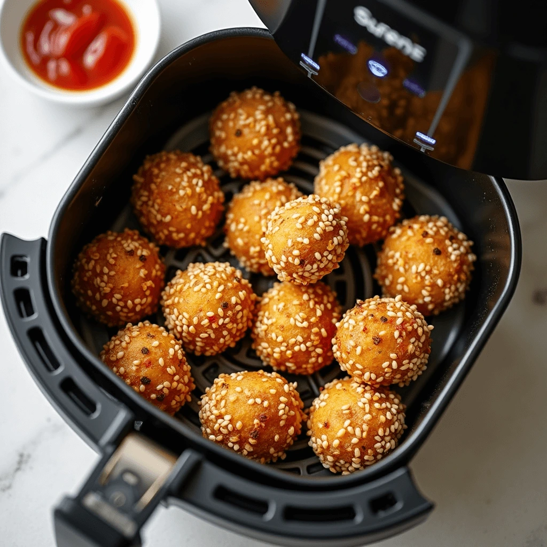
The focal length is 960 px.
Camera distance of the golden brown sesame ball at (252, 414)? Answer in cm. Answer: 43.4 cm
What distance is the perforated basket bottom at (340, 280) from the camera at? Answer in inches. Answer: 19.6 in
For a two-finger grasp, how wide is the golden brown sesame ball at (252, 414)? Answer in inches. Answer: 1.8 in
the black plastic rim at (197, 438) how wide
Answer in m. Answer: 0.181 m
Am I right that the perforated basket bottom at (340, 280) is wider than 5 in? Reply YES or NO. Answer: YES
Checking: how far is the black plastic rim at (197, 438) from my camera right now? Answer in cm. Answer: 38.5 cm
